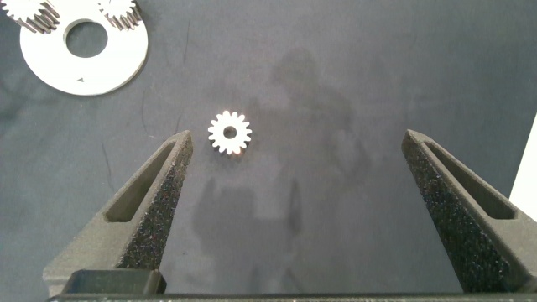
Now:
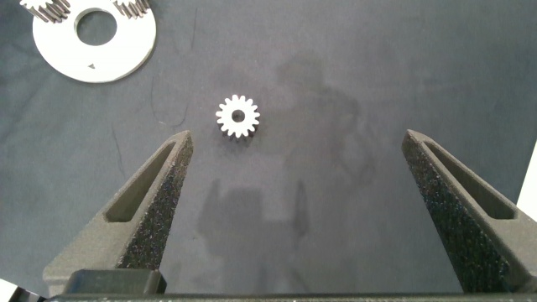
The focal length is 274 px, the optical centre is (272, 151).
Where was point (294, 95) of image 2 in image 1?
[286, 110]
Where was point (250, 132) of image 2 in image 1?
[242, 148]
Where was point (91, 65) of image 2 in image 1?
[81, 79]
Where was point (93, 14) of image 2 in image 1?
[83, 25]
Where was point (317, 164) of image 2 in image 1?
[308, 179]
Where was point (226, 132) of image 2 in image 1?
[217, 148]
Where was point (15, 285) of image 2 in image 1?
out of view
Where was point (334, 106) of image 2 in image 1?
[326, 122]
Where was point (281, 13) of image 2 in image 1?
[275, 28]
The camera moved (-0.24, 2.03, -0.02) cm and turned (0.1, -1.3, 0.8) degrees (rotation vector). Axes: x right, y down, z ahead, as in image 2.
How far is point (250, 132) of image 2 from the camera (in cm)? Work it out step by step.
Match in image 1: (242, 148)
Lens distortion: small
Without the rotation = (242, 148) rotated by (-0.1, 1.3, -0.8) degrees = (248, 149)
Disparity in y = 149 - 132 = 17 px
Pixels from centre = 149 - 151 = -2 px
Depth = (focal length * move down - pixels from centre * move ahead) / disparity = (274 * 2.03 - (-2) * (-0.02)) / 17 = (556.22 - 0.04) / 17 = 556.18 / 17 = 32.7 cm
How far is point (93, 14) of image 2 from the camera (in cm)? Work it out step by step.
Match in image 1: (83, 25)
Lens distortion: small
Without the rotation = (83, 25) rotated by (-0.1, 1.3, -0.8) degrees = (90, 30)
Disparity in y = 30 - 14 = 16 px
Pixels from centre = 30 - 151 = -121 px
Depth = (focal length * move down - pixels from centre * move ahead) / disparity = (274 * 2.03 - (-121) * (-0.02)) / 16 = (556.22 - 2.42) / 16 = 553.8 / 16 = 34.6 cm
